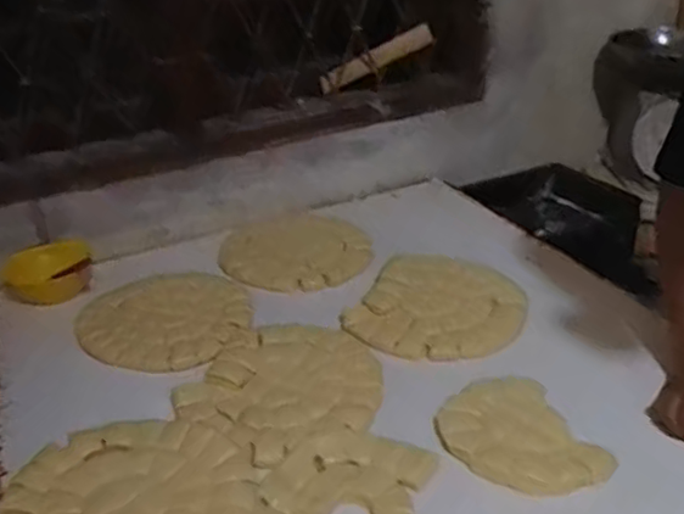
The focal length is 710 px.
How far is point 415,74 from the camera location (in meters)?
1.594

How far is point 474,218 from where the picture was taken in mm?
1402

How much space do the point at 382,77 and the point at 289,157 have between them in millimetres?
265

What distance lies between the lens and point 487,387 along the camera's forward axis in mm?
961

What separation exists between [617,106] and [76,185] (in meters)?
1.202

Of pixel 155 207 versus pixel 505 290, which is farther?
pixel 155 207

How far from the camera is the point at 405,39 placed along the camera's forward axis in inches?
59.83

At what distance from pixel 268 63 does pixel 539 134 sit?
26.51 inches

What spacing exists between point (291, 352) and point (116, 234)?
1.940 ft

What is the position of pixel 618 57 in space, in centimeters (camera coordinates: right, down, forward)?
(61.2, -44.0, 166.3)

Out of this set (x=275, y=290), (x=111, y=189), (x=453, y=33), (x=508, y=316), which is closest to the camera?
(x=508, y=316)

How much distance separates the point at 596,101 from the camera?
1.737m

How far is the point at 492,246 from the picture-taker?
1325 millimetres

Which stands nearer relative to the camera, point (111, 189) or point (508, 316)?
point (508, 316)

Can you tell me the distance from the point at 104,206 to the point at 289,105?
44.7 centimetres

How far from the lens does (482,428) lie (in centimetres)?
88.4

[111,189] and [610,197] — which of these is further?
[610,197]

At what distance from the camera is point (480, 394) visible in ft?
3.117

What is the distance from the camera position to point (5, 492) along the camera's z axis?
821 millimetres

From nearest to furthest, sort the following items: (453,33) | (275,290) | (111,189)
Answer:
1. (275,290)
2. (111,189)
3. (453,33)

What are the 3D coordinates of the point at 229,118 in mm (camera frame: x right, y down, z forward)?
(-243, -297, 1541)

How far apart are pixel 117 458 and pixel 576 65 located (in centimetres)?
136.6

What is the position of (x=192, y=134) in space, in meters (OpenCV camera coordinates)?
(-0.320, -0.262, 1.526)
